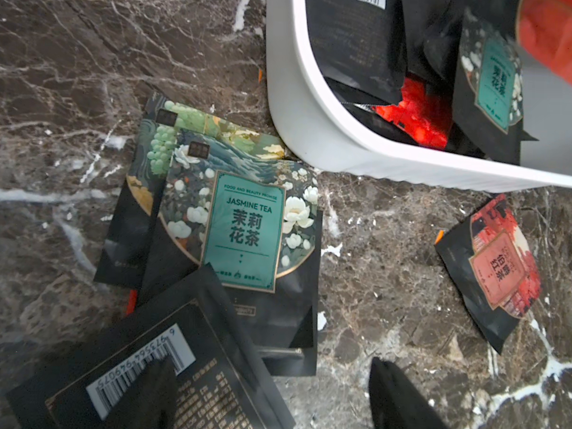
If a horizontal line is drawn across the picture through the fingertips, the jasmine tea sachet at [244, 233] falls above it.
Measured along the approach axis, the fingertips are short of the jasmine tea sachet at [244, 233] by 6.6 centimetres.
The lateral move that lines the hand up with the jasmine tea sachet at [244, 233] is 1.7 centimetres left.
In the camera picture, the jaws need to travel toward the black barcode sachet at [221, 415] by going down.
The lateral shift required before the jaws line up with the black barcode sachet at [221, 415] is 2.4 centimetres left.
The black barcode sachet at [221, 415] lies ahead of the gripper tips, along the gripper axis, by 1.6 centimetres.
